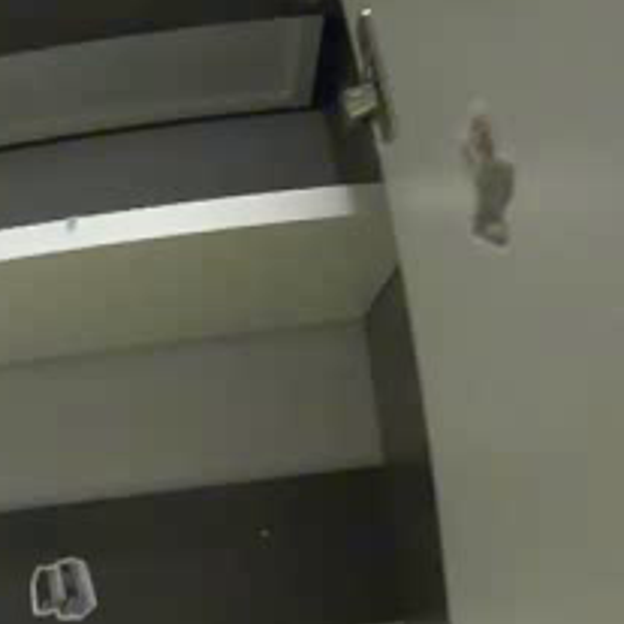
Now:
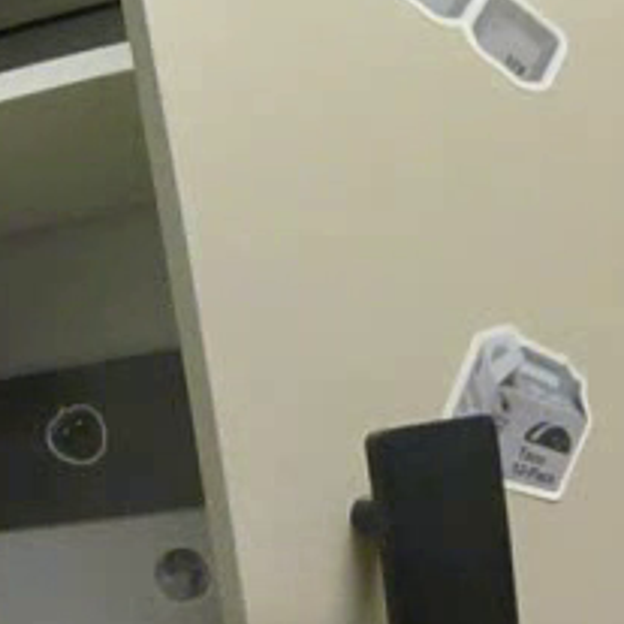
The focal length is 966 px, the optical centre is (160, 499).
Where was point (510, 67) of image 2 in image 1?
moved
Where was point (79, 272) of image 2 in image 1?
out of view
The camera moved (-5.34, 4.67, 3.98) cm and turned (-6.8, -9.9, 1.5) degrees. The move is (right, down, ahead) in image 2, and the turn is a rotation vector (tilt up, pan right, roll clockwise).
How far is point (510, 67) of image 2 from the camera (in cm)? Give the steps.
In image 1: it moved, so can't triangulate
Depth ≈ 25.2 cm
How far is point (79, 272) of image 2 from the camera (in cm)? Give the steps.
In image 1: out of view, so can't triangulate
Depth ≈ 66.6 cm
